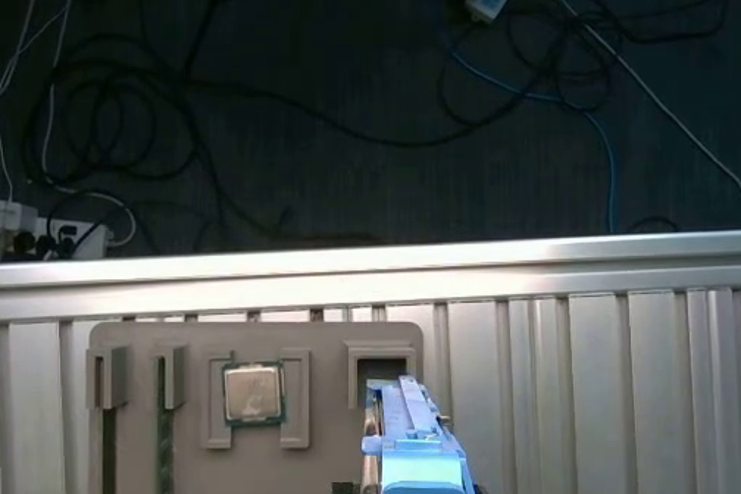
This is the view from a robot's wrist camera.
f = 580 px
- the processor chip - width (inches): 1.4
